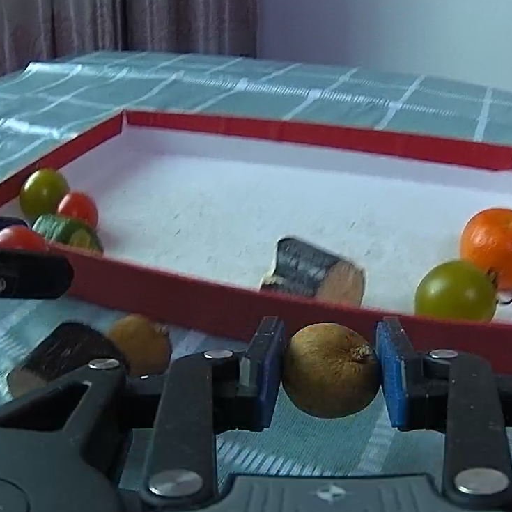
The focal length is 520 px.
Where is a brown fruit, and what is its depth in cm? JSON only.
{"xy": [329, 368], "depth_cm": 12.5}
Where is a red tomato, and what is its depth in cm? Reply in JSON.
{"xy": [15, 235], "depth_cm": 17.6}
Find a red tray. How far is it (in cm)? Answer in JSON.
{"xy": [197, 198], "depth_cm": 33.6}
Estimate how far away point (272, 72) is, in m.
0.675
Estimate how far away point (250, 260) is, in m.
0.277
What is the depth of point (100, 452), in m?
0.067
